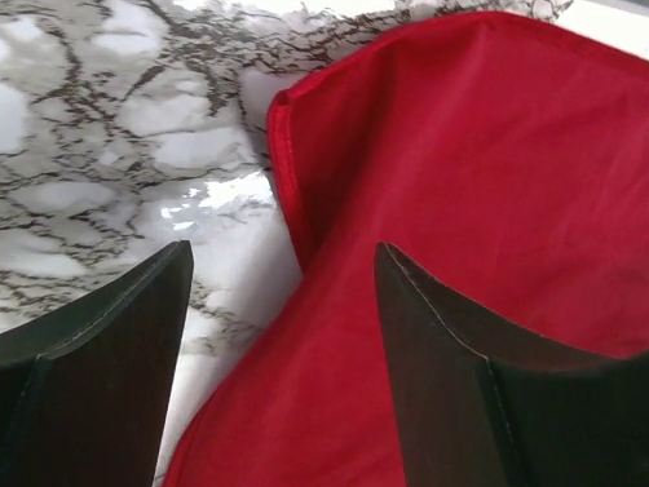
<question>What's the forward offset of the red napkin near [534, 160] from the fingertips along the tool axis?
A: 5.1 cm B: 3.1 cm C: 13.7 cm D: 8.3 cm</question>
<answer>D</answer>
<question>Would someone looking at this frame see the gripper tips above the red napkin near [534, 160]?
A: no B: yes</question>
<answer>A</answer>
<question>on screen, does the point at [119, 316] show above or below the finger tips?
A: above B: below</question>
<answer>B</answer>
